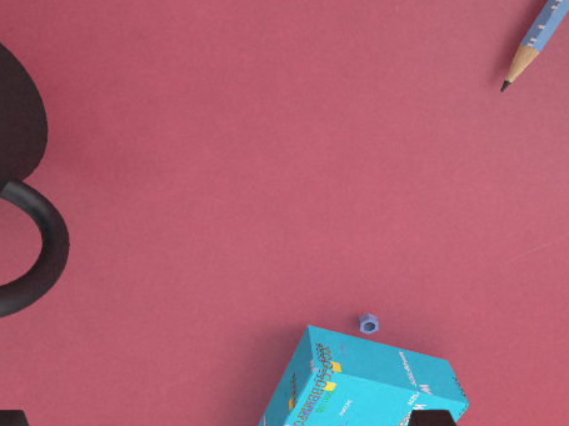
What is the range offset of the nut at (370, 326) behind the spot at pixel (58, 21)? 3.0 inches
From where this photo was taken, how far away is the box at (355, 391)? 8.2 inches
Guess how far the spot at pixel (5, 68) is from the lens. 5.8 inches
